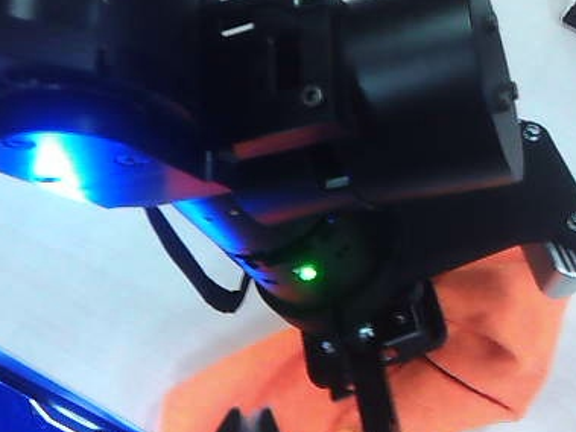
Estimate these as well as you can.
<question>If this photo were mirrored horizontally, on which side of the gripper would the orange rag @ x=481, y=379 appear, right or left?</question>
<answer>left</answer>
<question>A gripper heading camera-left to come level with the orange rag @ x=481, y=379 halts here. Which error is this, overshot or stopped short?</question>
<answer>overshot</answer>
